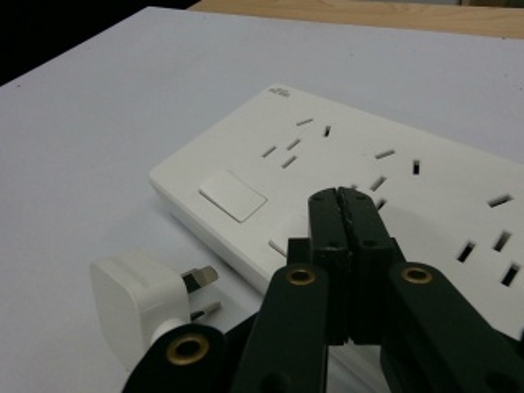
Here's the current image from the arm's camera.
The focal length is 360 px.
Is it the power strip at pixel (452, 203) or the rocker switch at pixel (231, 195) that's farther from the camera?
the rocker switch
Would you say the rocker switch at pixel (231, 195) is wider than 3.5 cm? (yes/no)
no
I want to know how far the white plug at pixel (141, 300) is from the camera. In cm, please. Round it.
10 cm
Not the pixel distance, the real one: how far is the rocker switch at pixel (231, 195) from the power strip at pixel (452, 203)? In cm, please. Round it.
8 cm
